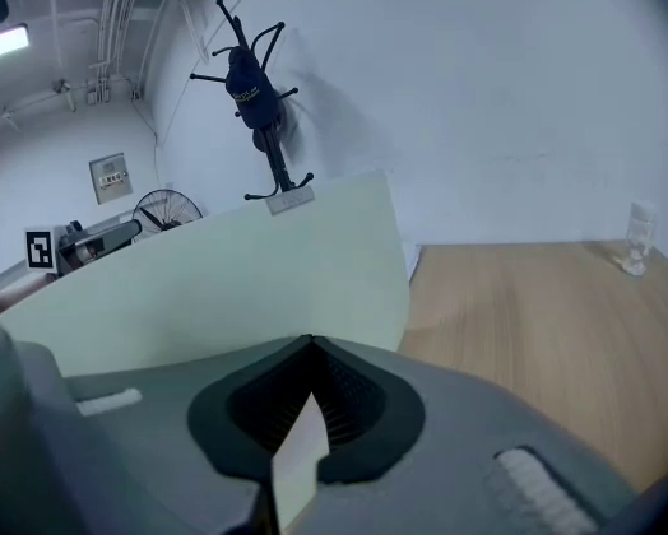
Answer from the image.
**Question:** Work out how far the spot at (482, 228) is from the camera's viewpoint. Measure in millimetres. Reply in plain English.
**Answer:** The depth of the spot at (482, 228) is 482 mm.

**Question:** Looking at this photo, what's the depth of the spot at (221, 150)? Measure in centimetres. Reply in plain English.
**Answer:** Seen from the camera, the spot at (221, 150) lies at a depth of 93.5 cm.

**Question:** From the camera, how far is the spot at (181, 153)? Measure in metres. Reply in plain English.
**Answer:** Measured from the camera, the spot at (181, 153) is 1.246 m away.

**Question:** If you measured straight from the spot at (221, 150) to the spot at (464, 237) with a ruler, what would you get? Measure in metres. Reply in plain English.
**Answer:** The segment joining the spot at (221, 150) and the spot at (464, 237) has a length of 1.318 m.

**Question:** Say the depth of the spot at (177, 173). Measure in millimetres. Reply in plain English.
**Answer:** Relative to the camera, the spot at (177, 173) sits at a depth of 1475 mm.

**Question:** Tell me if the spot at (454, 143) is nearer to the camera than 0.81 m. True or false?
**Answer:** true

